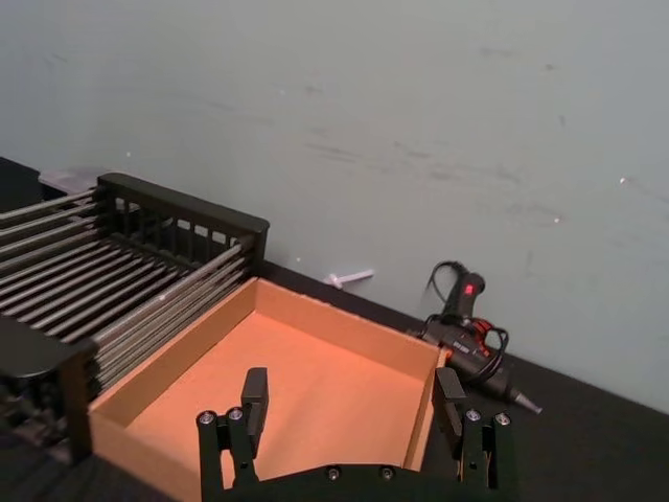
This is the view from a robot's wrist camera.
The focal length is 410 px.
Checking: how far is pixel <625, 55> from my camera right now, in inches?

Approximately 13.2in

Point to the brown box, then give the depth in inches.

<304, 388>, 13.9in

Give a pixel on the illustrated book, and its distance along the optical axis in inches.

There isn't an illustrated book in this view.

